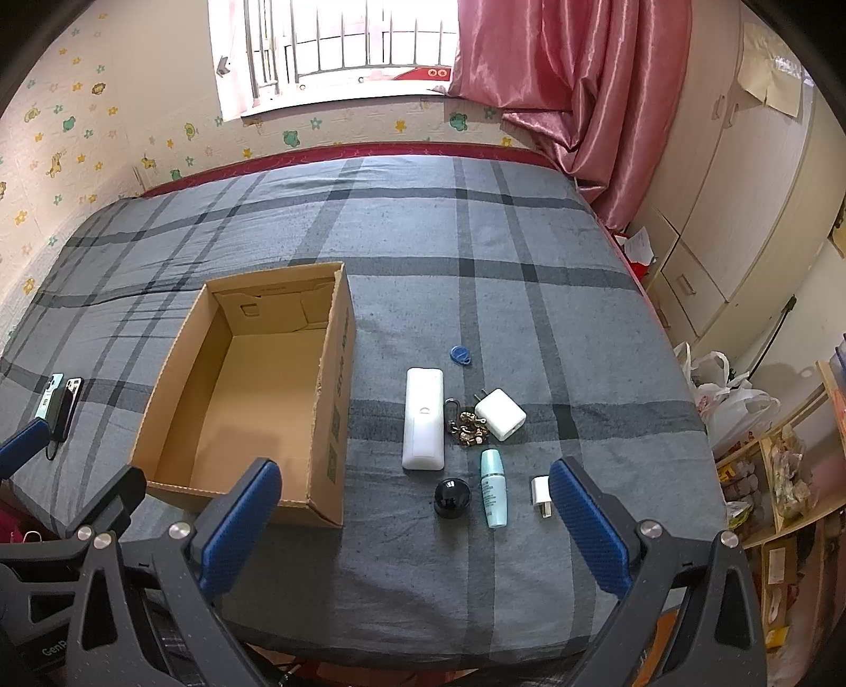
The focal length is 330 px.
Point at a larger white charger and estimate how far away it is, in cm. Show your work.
Location: (424, 384)
Opposite edges: (405, 418), (443, 419)
Size in pixels = √((443 − 405)² + (419 − 418)²) = 38 px
True size ≈ 4.4 cm
Depth = focal length × true size / size in pixels = 330 × 4.4 / 38 = 38.2 cm
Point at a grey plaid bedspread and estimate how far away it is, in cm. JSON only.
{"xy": [486, 256], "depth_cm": 57.8}
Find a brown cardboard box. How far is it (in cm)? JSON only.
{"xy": [257, 373], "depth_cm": 42.8}
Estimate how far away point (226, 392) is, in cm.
41.0
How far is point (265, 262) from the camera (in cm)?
57.9
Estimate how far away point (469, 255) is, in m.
0.578
